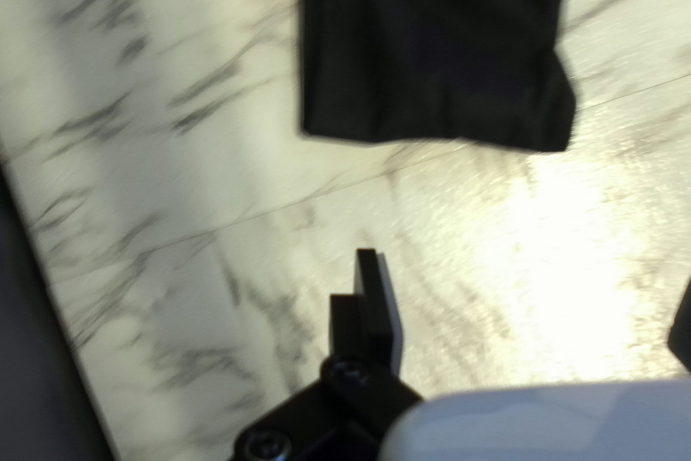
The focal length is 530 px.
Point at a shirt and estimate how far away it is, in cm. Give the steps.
Position in the image: (436, 73)
Endpoints: (301, 76), (566, 76)
Apparent size = 566 - 301 = 265 px
Real size ≈ 22.7 cm
Depth = focal length * real size / apparent size = 530 * 22.7 / 265 = 45.4 cm
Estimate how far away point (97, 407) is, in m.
0.510
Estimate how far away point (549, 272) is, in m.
0.522
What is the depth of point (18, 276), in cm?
48.5
